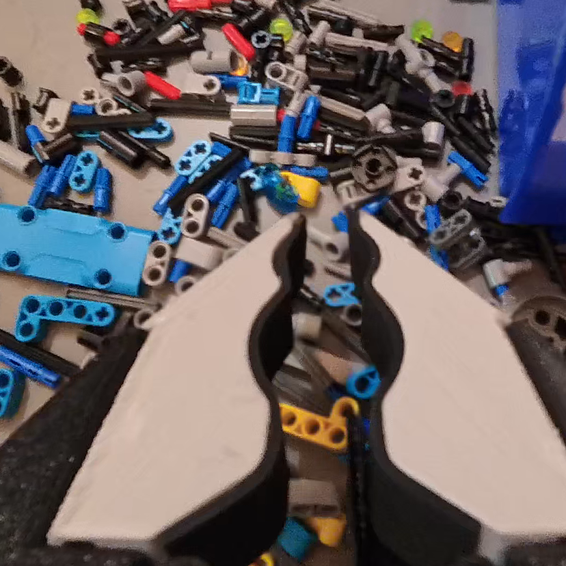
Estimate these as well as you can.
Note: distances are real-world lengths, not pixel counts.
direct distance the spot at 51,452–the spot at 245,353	3.0cm
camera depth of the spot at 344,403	16.8cm
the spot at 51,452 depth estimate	7.7cm
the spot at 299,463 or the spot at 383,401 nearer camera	the spot at 383,401
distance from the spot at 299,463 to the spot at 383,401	10.4cm
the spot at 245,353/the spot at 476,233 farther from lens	the spot at 476,233
